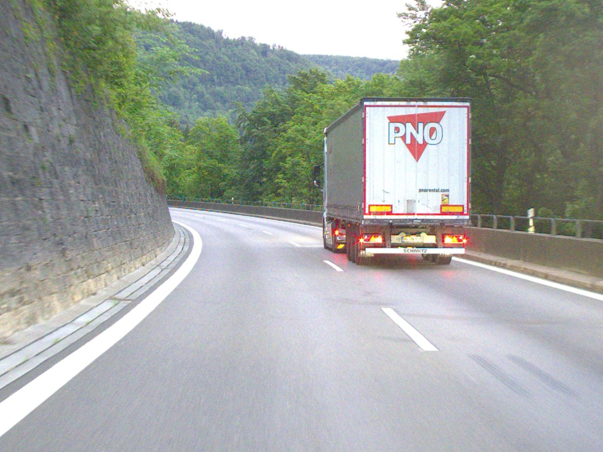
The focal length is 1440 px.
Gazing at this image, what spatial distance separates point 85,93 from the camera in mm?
27491

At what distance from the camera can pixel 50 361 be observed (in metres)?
14.0

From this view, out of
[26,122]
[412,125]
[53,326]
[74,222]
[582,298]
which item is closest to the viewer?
[53,326]

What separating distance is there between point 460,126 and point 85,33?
9.18m

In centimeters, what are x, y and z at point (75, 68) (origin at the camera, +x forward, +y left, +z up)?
(2666, 419, 290)

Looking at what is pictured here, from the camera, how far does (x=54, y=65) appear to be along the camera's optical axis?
2355 cm

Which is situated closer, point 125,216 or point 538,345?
point 538,345

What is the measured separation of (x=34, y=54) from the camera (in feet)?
71.7

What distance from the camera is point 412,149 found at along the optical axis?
107 feet

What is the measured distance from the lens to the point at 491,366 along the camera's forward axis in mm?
13706

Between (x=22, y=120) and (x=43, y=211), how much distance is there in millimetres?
1248

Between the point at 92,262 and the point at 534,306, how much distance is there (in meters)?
6.92

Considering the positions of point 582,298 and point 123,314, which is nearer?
point 123,314

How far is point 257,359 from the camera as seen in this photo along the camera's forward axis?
1408 cm

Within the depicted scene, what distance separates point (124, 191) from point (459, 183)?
301 inches

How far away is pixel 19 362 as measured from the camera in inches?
534

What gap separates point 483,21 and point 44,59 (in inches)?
1523

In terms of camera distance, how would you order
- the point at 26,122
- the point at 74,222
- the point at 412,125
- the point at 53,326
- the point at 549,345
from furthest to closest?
1. the point at 412,125
2. the point at 74,222
3. the point at 26,122
4. the point at 53,326
5. the point at 549,345

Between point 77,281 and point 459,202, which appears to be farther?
point 459,202

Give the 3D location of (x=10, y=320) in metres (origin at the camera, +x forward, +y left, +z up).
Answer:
(15.29, 3.10, -1.00)

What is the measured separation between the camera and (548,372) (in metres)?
13.2

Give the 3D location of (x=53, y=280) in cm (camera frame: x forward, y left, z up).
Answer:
(1847, 318, -69)

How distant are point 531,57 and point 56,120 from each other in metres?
39.6
